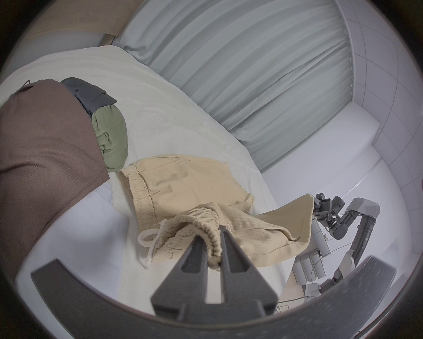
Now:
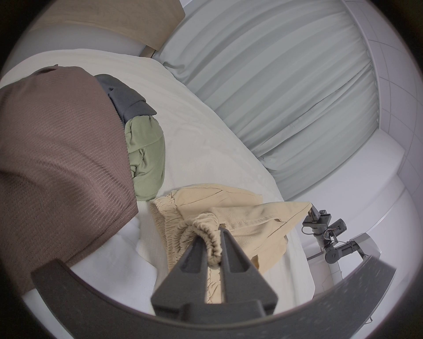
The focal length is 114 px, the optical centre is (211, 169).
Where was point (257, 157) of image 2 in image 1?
[229, 130]
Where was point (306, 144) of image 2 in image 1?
[276, 115]
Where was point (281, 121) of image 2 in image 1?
[249, 94]
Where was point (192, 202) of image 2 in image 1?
[151, 167]
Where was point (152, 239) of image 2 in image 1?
[122, 197]
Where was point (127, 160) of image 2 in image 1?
[97, 142]
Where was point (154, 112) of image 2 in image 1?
[115, 101]
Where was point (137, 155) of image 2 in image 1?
[103, 137]
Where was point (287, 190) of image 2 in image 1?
[261, 160]
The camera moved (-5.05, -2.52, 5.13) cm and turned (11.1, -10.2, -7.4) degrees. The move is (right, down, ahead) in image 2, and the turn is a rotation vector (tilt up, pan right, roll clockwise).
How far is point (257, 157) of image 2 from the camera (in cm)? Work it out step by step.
In image 1: (229, 130)
Lens distortion: small
With the camera's turn undone = (229, 130) rotated by (-11.1, 10.2, 7.4) degrees = (253, 156)
Shift in x = 253 - 257 = -4 px, too small to triangulate
Depth ≈ 135.5 cm
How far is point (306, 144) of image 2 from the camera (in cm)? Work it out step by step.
In image 1: (276, 115)
Lens distortion: too large to triangulate
Depth ≈ 115.6 cm
